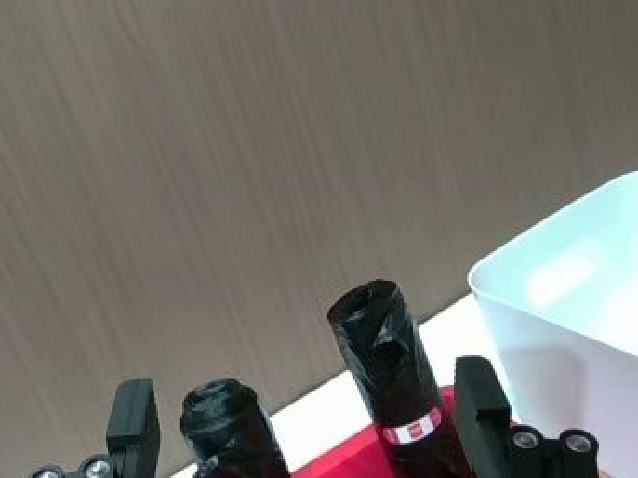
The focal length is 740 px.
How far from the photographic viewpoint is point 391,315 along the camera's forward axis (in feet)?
1.308

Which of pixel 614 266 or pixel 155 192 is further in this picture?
pixel 614 266

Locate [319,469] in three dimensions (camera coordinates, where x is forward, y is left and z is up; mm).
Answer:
(445, 1, -133)

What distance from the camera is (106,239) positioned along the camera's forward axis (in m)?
0.528

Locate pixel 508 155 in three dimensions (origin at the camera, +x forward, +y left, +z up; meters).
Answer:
(0.699, -0.179, 0.080)

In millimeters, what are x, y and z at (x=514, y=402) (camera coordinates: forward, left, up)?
(527, -133, -111)

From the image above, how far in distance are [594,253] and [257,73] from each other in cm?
28.9

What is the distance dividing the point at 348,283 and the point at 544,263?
0.556ft

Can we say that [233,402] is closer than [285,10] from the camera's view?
Yes

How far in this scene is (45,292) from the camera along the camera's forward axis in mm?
516

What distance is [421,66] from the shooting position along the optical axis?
628 mm

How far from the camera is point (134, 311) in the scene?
551mm

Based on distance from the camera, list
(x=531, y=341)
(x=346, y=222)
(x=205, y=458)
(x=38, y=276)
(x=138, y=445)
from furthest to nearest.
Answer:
(x=346, y=222), (x=38, y=276), (x=531, y=341), (x=205, y=458), (x=138, y=445)

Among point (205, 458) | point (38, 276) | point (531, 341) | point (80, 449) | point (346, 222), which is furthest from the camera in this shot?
point (346, 222)

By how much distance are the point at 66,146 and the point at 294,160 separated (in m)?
0.181

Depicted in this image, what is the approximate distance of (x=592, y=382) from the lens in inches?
17.10

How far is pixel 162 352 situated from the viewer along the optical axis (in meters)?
0.570

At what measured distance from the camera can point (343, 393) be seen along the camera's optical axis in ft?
2.085

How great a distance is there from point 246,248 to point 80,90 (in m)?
0.179

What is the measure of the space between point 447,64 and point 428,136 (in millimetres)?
66

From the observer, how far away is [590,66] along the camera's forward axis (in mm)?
724

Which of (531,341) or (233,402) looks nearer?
(233,402)

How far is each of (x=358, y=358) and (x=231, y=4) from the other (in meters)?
0.285
